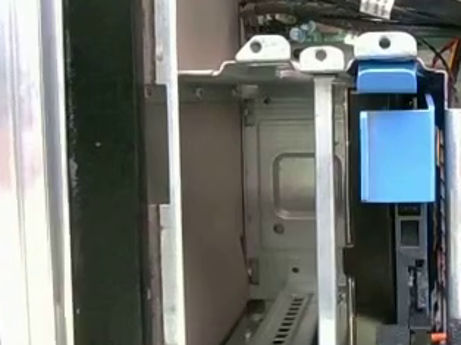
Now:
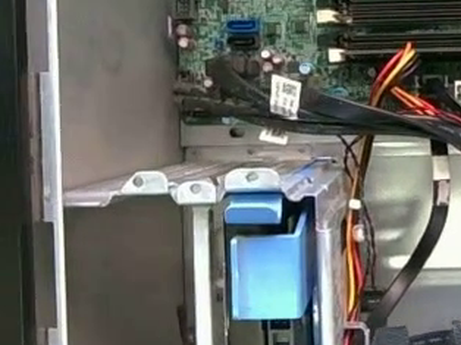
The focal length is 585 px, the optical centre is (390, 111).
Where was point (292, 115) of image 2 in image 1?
[385, 13]
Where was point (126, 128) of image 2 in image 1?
[201, 29]
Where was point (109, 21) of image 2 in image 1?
out of view
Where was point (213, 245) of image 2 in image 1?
[335, 124]
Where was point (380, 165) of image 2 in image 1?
hidden
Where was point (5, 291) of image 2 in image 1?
[116, 159]
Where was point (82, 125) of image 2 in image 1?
hidden
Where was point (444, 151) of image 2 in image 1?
out of view
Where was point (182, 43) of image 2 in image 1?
out of view
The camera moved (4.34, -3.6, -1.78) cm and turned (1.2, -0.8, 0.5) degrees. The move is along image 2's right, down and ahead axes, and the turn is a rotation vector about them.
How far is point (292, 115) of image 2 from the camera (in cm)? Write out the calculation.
In image 1: (385, 13)
Lens distortion: small
Corrected for the turn = (385, 13) rotated by (-1.2, 0.8, -0.5) degrees = (392, 26)
Disparity in x = 392 - 292 = 100 px
Pixels from centre = 392 - 390 = 2 px
Depth = (focal length * move right - pixels from centre * move ahead) / disparity = (585 * 4.34 - 2 * (-1.78)) / 100 = (2538.9 - (-3.56)) / 100 = 2542.46 / 100 = 25.4 cm
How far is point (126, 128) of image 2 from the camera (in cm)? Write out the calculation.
In image 1: (201, 29)
Lens distortion: small
Corrected for the turn = (201, 29) rotated by (-1.2, 0.8, -0.5) degrees = (210, 43)
Disparity in y = 43 - 128 = -85 px
Pixels from centre = 43 - 111 = -68 px
Depth = (focal length * move down - pixels from centre * move ahead) / disparity = (585 * (-3.6) - (-68) * (-1.78)) / (-85) = (-2106 - 121.04) / (-85) = -2227.04 / (-85) = 26.2 cm
